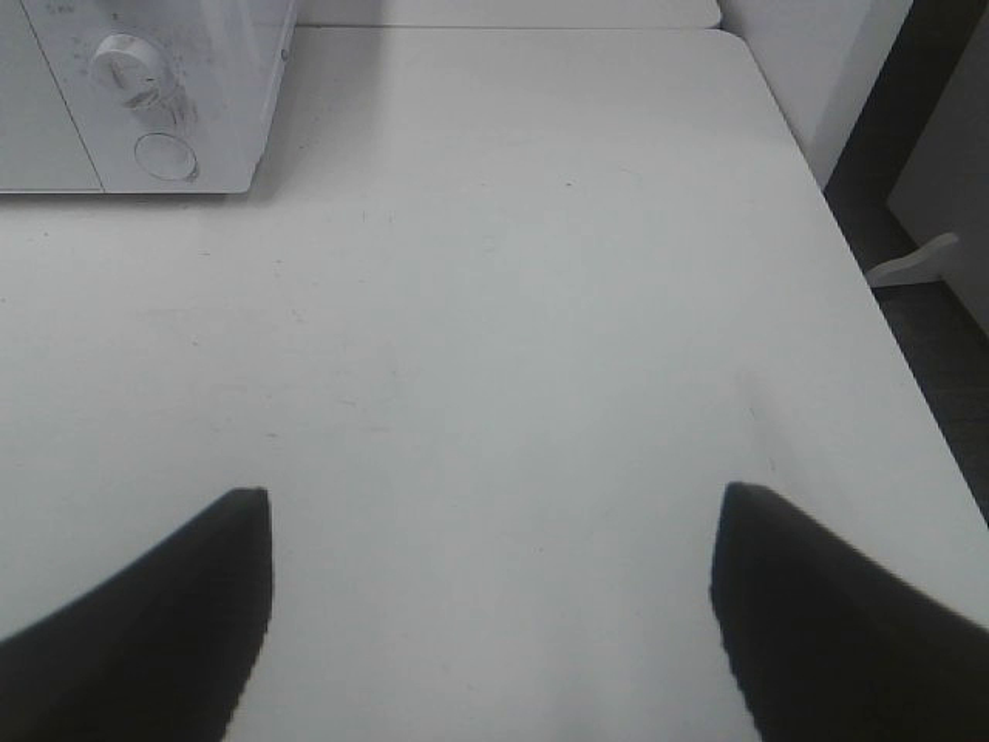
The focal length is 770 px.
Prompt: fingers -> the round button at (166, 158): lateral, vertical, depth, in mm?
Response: left: 197, up: 5 and forward: 397

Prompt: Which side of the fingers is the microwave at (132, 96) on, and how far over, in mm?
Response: left: 194

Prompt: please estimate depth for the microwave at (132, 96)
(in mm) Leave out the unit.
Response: 433

